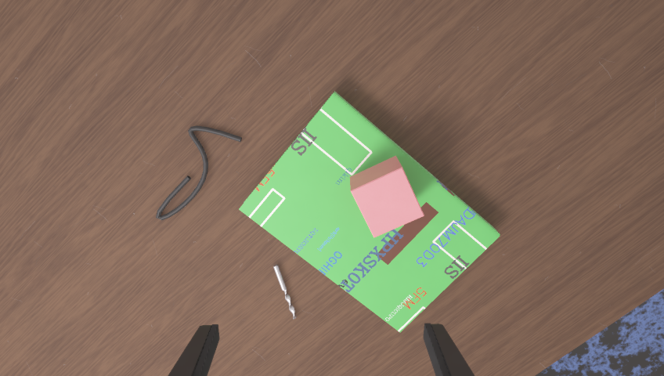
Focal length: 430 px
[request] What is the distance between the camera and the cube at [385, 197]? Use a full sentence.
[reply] The depth of the cube at [385, 197] is 320 millimetres.
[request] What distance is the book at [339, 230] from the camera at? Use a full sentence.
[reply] Judging by eye, the book at [339, 230] is 374 millimetres from the camera.
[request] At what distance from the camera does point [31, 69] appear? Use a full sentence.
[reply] The z-distance from the camera to point [31, 69] is 361 millimetres.
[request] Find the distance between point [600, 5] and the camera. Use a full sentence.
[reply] From the lens, point [600, 5] is about 335 millimetres away.
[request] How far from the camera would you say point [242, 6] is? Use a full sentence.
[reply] Point [242, 6] sits 343 millimetres from the camera.
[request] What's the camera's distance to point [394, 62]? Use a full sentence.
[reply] In camera coordinates, point [394, 62] has a depth of 352 millimetres.
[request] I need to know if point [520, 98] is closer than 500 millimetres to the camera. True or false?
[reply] True.
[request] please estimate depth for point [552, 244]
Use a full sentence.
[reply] The camera's distance to point [552, 244] comes out to 393 millimetres.
